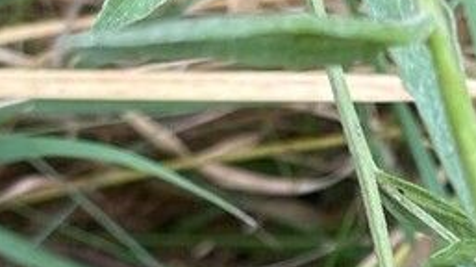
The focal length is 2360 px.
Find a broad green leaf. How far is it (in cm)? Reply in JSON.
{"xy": [30, 149], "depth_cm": 37.2}
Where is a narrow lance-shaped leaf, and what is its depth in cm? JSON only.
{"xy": [260, 39], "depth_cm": 23.9}
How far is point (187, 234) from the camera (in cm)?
46.5
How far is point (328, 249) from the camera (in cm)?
45.2
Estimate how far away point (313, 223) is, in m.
0.469
